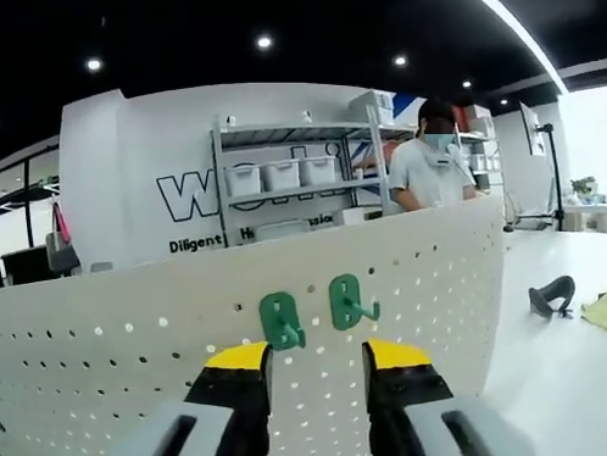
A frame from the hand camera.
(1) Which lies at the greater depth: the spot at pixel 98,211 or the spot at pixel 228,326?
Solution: spot at pixel 98,211
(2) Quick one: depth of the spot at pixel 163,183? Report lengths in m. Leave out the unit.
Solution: 2.22
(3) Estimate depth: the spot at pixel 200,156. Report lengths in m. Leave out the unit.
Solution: 2.35
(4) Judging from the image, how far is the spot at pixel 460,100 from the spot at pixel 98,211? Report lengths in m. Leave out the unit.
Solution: 5.59
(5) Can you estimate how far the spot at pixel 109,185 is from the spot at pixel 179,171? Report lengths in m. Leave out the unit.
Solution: 0.73
